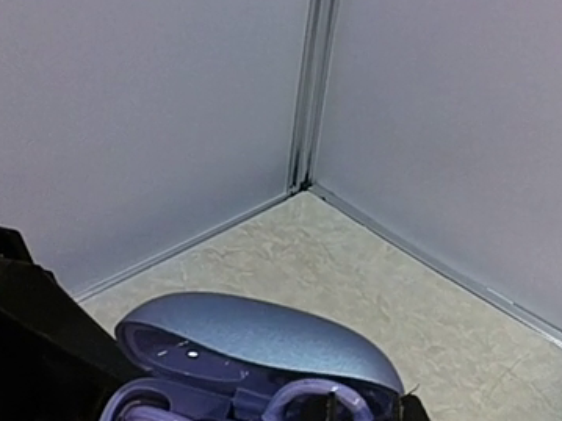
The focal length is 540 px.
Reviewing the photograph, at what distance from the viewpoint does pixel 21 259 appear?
6.50 inches

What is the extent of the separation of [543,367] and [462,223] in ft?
0.76

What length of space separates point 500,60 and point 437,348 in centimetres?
36.0

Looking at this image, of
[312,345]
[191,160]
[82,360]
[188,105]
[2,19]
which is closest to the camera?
[312,345]

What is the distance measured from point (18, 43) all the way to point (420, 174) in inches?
21.51

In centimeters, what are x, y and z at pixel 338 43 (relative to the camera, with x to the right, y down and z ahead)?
(8.4, -24.8, 76.1)

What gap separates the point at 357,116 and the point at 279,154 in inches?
5.87

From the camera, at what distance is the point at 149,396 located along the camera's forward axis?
0.11 meters

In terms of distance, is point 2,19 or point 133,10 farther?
point 133,10

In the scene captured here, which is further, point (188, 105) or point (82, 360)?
point (188, 105)

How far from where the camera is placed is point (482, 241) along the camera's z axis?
0.70m

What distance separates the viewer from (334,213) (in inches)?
32.47

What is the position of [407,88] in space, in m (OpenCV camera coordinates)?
(0.173, -0.166, 0.701)

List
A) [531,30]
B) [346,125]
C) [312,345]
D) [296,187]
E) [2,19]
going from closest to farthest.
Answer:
[312,345], [2,19], [531,30], [346,125], [296,187]

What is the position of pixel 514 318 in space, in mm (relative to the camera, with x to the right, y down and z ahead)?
(309, 153, 664)

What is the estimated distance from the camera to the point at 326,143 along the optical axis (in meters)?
0.86

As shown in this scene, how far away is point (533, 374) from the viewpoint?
0.58 metres

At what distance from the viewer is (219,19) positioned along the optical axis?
64.1 centimetres

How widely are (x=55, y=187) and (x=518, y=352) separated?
595mm

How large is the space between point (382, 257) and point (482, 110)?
255 mm

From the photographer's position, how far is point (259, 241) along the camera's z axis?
76.2 cm

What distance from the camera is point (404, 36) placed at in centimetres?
67.3

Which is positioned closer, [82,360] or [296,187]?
[82,360]
